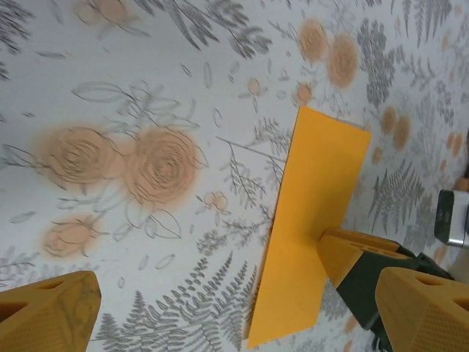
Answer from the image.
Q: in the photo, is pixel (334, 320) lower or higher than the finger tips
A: lower
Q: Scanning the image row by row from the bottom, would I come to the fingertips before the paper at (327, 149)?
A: yes
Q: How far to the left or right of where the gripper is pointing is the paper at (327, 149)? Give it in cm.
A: 7.9 centimeters right
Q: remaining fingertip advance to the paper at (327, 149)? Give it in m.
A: 0.163 meters
